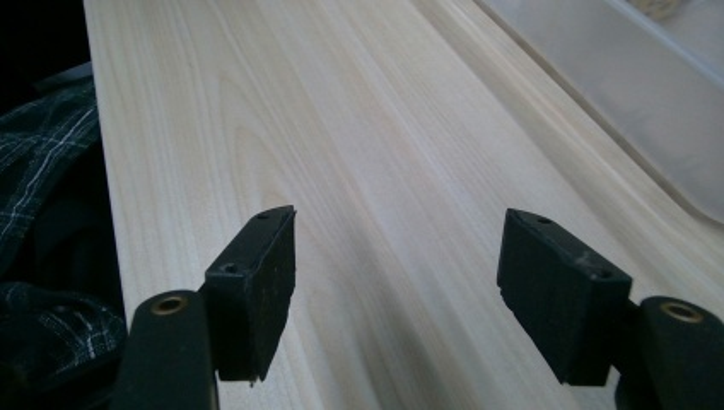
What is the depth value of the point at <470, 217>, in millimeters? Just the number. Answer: 153
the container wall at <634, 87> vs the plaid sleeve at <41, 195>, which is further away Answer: plaid sleeve
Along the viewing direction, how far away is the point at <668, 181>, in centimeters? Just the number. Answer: 14.7
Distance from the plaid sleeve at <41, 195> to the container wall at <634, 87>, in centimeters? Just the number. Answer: 30.0
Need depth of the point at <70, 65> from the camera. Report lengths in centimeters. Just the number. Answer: 92.9
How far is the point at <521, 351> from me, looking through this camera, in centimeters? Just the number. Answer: 12.7
